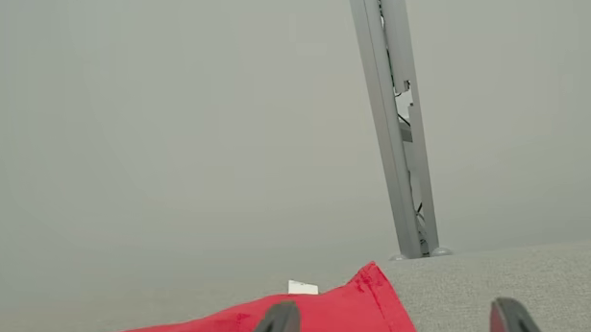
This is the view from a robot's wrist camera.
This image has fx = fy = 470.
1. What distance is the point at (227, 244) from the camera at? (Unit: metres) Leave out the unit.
0.815
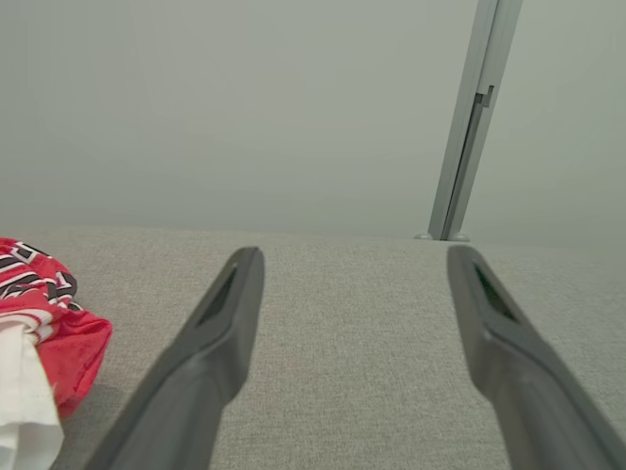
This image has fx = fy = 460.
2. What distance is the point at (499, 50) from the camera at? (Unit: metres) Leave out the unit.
0.672
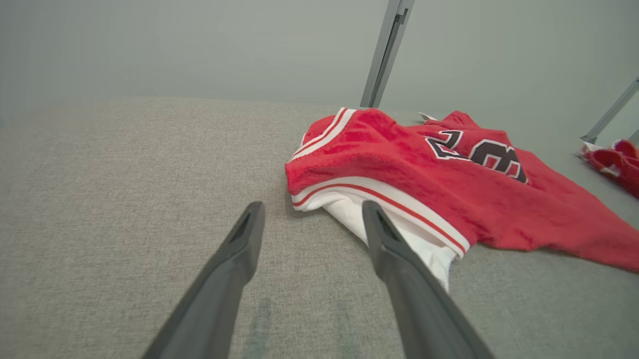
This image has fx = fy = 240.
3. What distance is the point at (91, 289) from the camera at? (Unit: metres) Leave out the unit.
0.139
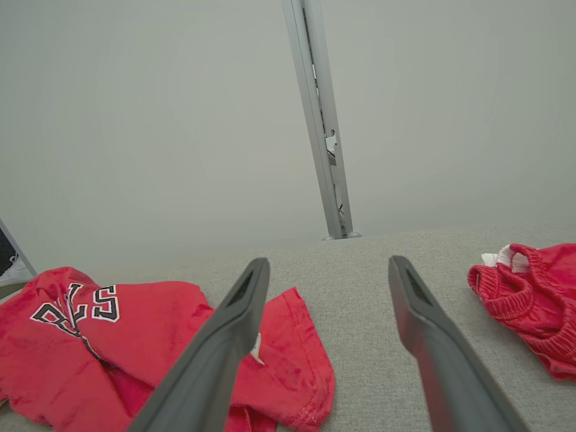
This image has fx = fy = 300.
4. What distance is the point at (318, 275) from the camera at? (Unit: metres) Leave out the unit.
0.358
